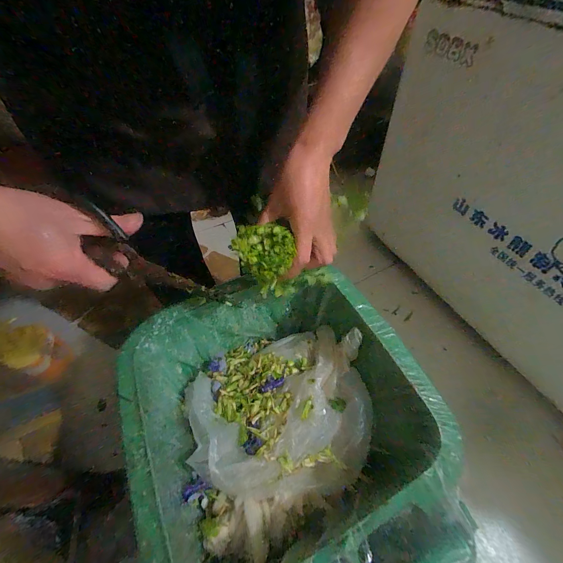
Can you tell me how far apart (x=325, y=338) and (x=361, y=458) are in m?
0.202

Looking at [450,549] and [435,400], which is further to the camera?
[435,400]

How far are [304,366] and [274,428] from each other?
124 millimetres

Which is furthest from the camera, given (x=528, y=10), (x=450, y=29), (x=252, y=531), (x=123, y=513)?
(x=450, y=29)

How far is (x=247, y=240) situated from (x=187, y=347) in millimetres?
314

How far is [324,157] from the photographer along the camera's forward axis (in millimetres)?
346

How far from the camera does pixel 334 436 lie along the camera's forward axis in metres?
0.491

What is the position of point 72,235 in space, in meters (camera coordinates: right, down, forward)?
(-0.199, -0.043, 0.277)

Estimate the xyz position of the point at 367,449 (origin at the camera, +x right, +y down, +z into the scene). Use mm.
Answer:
(134, 263, 453)

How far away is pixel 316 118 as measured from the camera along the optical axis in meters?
0.327

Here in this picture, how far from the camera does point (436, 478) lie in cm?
34.4

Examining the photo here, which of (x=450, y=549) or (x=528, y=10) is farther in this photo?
(x=528, y=10)

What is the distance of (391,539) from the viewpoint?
1.000ft

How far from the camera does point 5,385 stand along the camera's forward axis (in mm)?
635

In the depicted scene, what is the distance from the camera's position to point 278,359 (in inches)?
22.87

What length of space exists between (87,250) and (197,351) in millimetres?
342

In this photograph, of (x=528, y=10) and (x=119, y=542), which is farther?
(x=528, y=10)

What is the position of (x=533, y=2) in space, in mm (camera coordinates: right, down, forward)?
(473, -524, 544)

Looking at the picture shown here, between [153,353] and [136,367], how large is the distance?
0.181ft

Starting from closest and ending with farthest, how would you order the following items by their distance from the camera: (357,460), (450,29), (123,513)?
(357,460), (123,513), (450,29)

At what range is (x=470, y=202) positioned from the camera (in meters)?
0.847

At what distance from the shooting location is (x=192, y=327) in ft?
1.720

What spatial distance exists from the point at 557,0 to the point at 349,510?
3.037ft
